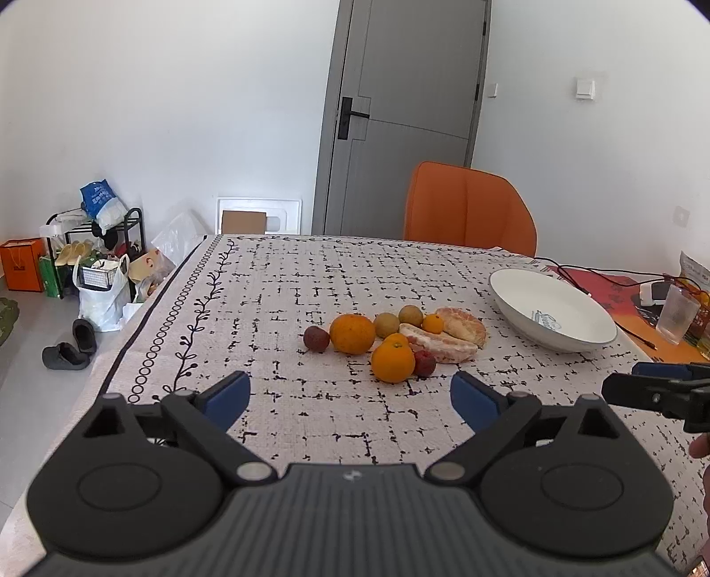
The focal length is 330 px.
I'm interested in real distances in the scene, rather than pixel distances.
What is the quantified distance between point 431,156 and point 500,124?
0.454 meters

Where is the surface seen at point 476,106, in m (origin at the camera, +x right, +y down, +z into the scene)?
(0.727, -1.107, 1.603)

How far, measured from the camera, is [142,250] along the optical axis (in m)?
1.626

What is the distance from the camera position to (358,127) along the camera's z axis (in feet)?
5.220

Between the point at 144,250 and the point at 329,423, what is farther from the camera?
the point at 144,250

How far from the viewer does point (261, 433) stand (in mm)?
212

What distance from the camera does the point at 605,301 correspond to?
0.548 m

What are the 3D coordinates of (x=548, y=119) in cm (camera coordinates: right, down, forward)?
(85.6, -77.0, 110.1)

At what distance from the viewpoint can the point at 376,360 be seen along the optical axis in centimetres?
27.8

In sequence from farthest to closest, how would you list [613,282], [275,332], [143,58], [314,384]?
[143,58], [613,282], [275,332], [314,384]

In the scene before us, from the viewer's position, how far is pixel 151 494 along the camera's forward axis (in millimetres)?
45

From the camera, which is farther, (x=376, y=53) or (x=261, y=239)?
(x=376, y=53)

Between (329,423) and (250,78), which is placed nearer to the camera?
(329,423)

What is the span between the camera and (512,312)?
0.363 meters

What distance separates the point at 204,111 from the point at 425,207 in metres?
1.339

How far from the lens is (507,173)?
1444 millimetres

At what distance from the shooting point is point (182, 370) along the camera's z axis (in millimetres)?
255

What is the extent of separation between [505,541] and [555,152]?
148.9 centimetres

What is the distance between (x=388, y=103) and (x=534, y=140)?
2.598 ft

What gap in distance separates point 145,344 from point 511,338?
404 mm

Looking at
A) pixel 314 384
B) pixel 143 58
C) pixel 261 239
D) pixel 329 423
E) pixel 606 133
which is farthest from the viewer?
pixel 143 58

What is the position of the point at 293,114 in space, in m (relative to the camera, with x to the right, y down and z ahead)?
(-0.305, -0.942, 1.508)

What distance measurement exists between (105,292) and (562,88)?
7.423ft
